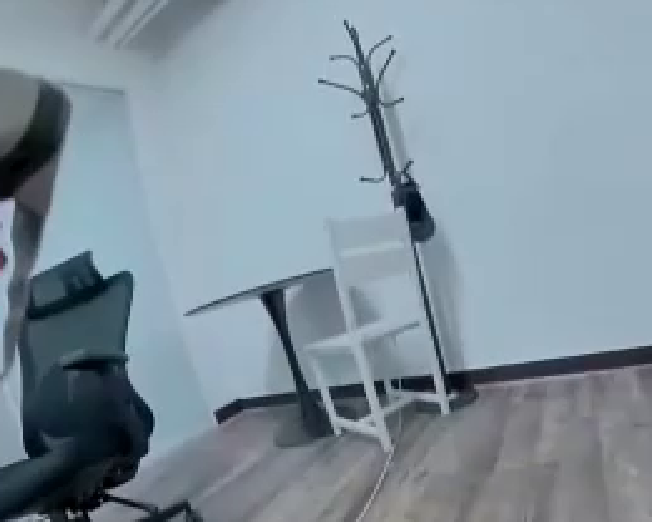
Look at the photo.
1. Depth estimate for the spot at pixel 254,199, please. In feet, please.
7.4 ft
2. What is the distance between the spot at pixel 252,227 and the spot at pixel 282,46, measured point to point? In feet, please.
3.3 ft
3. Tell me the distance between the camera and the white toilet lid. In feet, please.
Not in the image
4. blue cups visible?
Nope
5. Find a white chair and give the pixel.
359,335
6. Tell me the distance from the viewpoint to the coat rack. In feet, please.
5.8 ft
